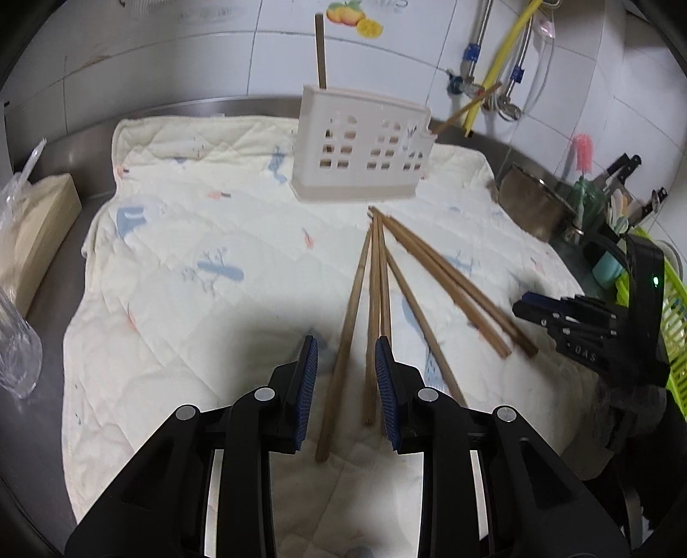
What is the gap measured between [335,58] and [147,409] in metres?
0.488

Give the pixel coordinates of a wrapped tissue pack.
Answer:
(34, 232)

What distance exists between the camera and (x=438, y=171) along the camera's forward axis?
487 mm

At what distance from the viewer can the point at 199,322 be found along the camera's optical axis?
7.04 inches

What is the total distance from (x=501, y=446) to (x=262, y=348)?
163mm

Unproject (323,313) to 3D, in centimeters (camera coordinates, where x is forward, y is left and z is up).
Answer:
(21.2, 1.8, -3.0)

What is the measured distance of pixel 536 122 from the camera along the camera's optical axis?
0.463 meters

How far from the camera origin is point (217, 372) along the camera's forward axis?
156mm

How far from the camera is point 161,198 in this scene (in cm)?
26.4

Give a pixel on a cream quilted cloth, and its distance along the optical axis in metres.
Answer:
(193, 241), 0.234 metres

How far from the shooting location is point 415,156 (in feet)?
1.101

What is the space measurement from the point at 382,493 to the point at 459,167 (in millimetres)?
581

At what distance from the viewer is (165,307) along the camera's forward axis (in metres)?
0.178

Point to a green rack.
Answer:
(674, 309)

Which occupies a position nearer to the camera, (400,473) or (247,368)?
(400,473)

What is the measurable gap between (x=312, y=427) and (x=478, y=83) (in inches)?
25.75

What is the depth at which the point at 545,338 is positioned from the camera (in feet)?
0.773

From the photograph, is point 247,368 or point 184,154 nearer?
point 247,368

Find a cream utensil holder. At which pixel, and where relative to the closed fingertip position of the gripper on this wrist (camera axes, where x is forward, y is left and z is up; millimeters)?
(361, 155), offset (167, -19, 183)

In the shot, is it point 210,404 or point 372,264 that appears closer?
point 210,404

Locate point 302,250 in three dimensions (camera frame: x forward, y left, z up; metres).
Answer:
(0.259, 0.043, 0.027)
